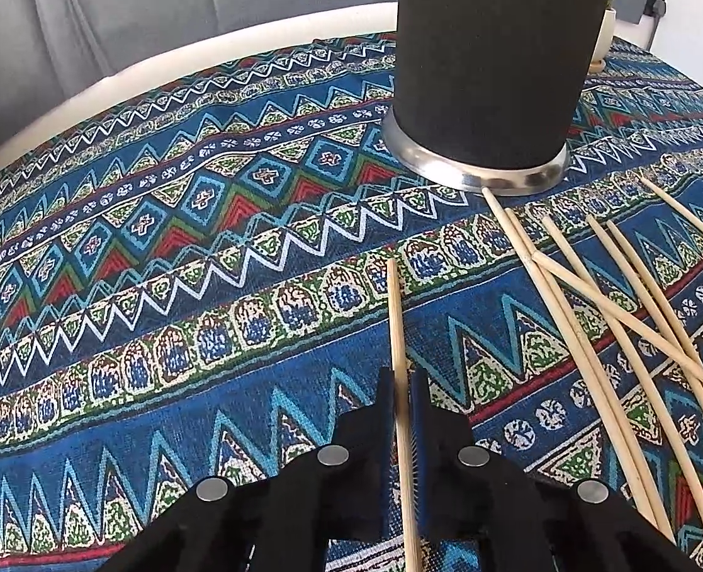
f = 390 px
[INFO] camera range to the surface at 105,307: 6 in
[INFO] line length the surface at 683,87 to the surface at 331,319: 21 in
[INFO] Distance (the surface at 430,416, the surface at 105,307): 6 in
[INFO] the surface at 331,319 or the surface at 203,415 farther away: The surface at 331,319
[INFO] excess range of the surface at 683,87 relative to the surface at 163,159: 4 in
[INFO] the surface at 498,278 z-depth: 6 in
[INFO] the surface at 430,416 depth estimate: 4 in
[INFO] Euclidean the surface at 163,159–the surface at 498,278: 8 in
